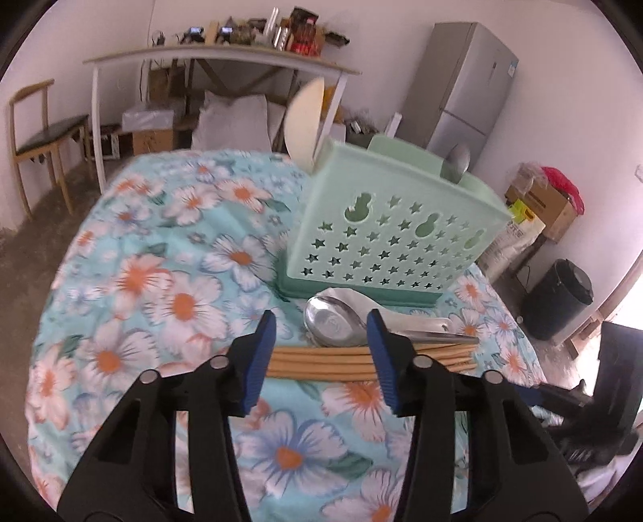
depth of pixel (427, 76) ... 157 centimetres.
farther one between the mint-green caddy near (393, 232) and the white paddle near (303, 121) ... The mint-green caddy.
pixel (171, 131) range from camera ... 92 centimetres.
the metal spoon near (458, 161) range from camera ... 18 centimetres.
